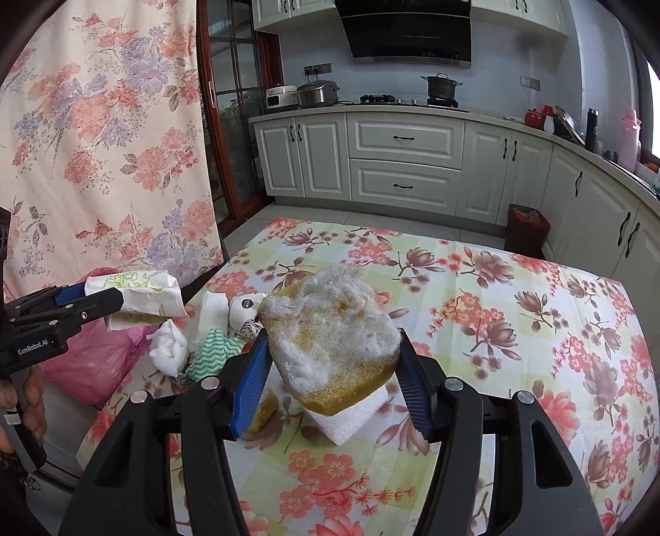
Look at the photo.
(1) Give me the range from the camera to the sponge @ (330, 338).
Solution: 0.105 m
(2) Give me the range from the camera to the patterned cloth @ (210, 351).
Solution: 0.246 m
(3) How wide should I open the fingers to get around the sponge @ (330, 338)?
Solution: 0.052 m
